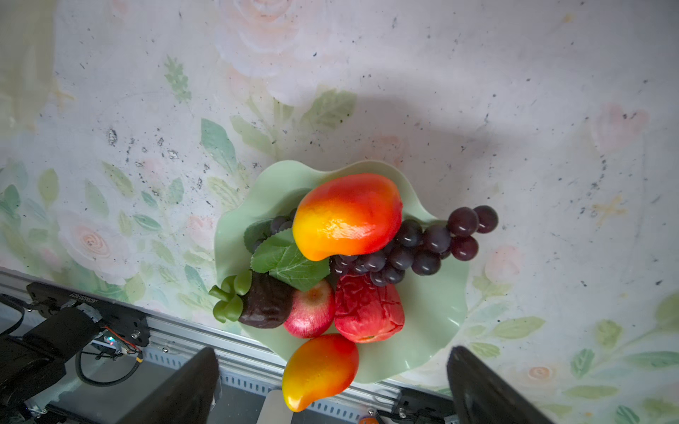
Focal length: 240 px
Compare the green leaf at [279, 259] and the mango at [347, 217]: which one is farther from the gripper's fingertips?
the green leaf
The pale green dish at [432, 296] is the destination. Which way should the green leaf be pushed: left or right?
right
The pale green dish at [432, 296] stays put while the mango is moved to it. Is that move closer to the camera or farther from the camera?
farther
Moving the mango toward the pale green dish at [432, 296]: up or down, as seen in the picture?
down
